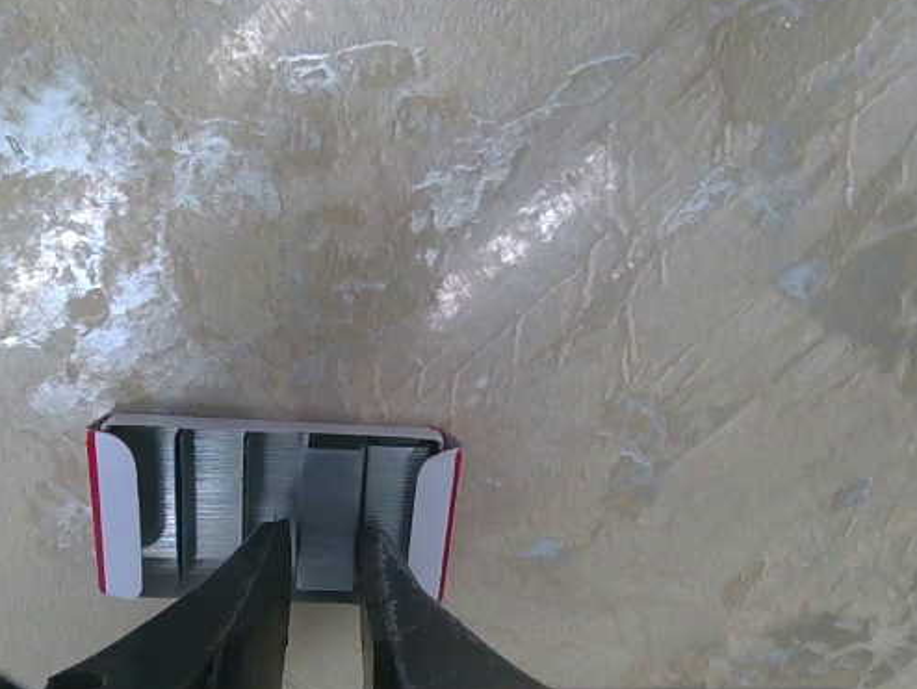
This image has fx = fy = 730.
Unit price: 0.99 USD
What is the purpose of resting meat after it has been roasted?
Resting allows the juices to redistribute, so that the meat stays moist when it is carved.

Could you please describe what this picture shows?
Two dark gripper fingers reach towards an open, divided box resting on a worn, mottled beige and grey surface.

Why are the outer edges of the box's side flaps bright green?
The outer edges of the flaps are red, not green.

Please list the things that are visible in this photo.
Open box with dividers, dark gripper fingers, mottled surface

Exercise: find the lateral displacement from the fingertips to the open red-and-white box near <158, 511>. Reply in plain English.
3.3 cm to the left.

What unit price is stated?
0.99 USD

